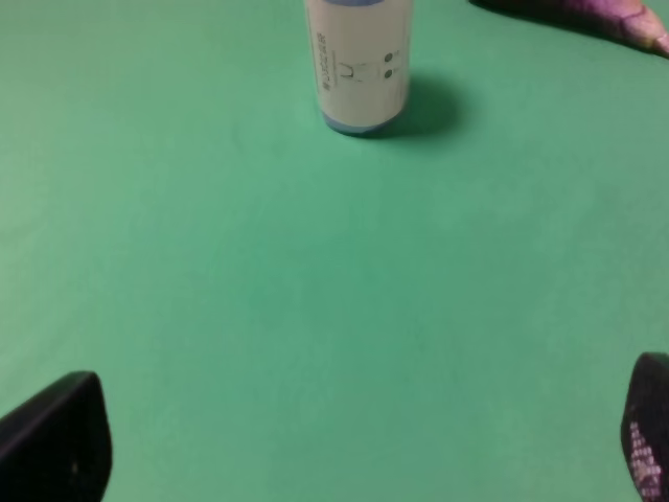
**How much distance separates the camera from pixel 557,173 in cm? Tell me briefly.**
41.6 cm.

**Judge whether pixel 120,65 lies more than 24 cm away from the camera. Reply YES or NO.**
YES.

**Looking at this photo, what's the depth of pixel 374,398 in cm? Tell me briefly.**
Pixel 374,398 sits about 34.1 cm away.

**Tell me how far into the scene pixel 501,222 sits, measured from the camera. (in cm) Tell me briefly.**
Estimated at 39.8 cm.

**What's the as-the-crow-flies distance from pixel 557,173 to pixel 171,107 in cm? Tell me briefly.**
Around 27.2 cm, point to point.

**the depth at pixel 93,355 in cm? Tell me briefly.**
About 36.2 cm.

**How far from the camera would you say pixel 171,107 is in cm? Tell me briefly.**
It's 46.4 cm away.

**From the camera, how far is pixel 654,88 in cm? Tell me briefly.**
I'd estimate 45.0 cm.

